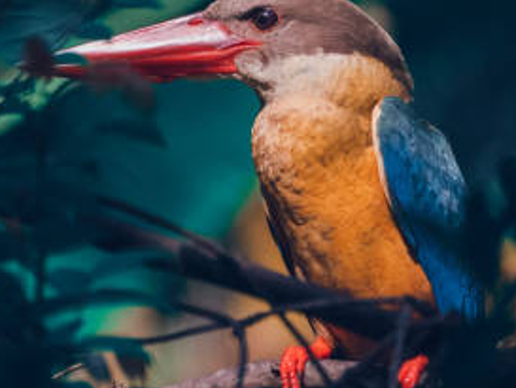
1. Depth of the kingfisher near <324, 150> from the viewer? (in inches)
19.7 inches.
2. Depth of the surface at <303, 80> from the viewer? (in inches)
19.8 inches.
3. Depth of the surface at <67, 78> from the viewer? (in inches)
15.6 inches.
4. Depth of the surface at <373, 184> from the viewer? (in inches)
19.9 inches.
